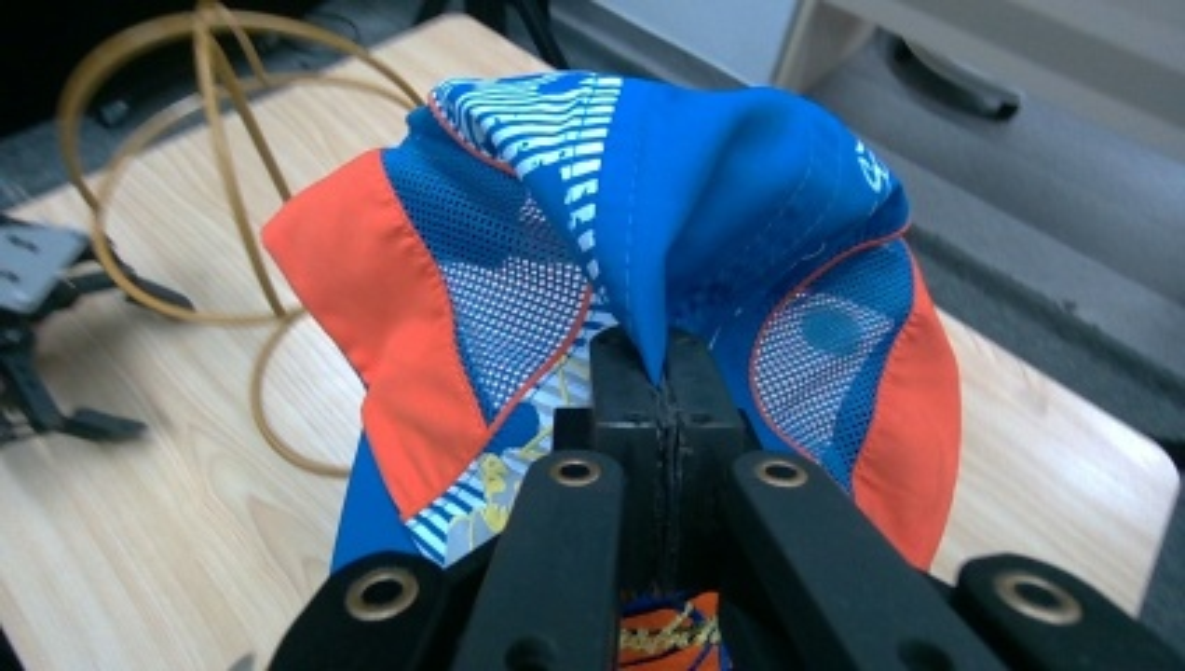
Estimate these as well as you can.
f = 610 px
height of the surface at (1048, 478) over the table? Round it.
0 cm
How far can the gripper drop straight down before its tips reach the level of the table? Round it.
29 cm
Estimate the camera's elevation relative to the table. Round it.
38 cm
